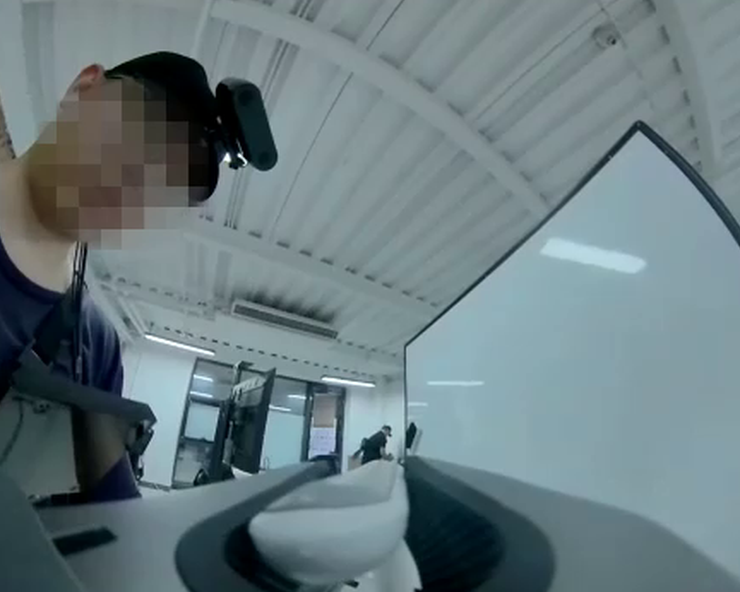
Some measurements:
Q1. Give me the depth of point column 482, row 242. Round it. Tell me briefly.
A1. Depth: 2.3 m.

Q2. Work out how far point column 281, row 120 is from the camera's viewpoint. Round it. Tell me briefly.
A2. Roughly 1.5 m from the viewpoint.

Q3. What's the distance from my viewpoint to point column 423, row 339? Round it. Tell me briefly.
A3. It's about 1.1 m away.

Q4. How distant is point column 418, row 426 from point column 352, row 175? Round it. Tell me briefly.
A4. roughly 1.7 m

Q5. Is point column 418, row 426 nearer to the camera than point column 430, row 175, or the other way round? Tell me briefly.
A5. Point column 418, row 426, by the look of it.

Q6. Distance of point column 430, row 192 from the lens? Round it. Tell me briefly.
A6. Maybe 1.9 m.

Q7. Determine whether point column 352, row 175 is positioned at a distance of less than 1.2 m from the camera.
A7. No

